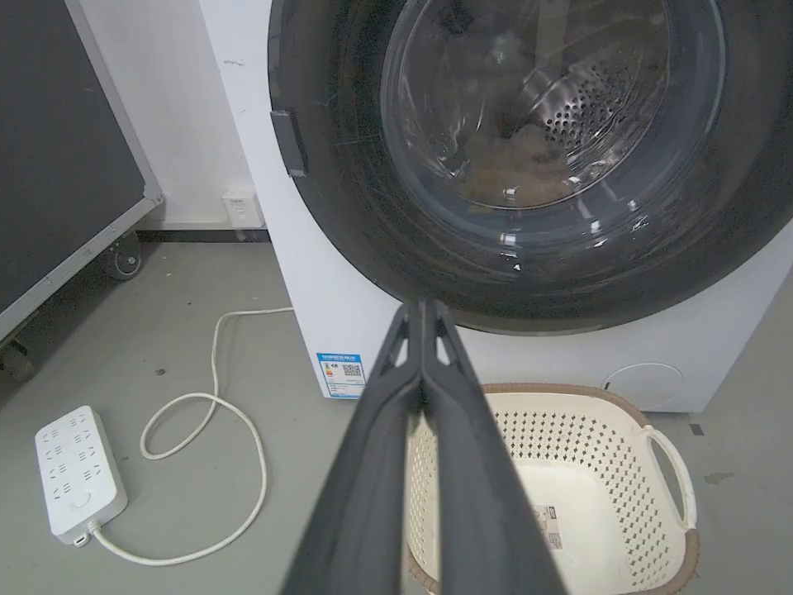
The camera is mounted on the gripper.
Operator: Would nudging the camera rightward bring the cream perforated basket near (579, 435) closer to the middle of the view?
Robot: Yes
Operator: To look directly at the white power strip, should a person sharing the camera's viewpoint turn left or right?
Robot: Left
